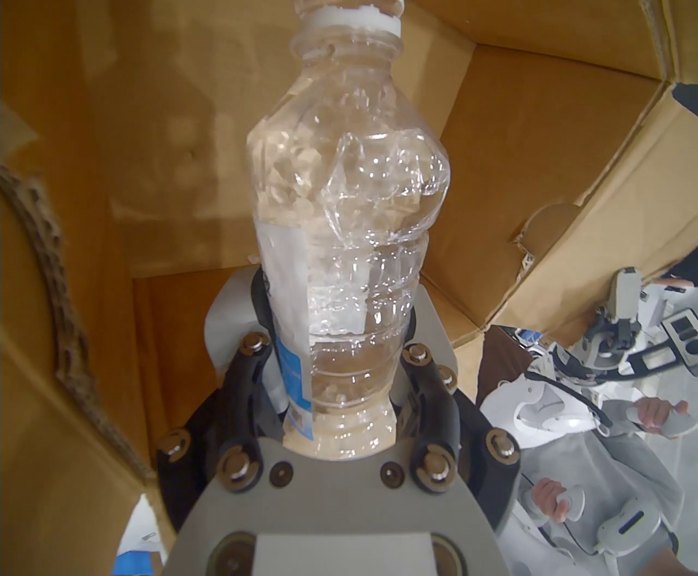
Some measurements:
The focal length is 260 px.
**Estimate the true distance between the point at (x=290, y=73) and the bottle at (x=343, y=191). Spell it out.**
One hundred sixty-five millimetres

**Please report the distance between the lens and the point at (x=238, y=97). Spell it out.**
One hundred sixty-seven millimetres

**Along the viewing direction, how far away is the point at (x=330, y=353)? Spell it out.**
Ninety millimetres

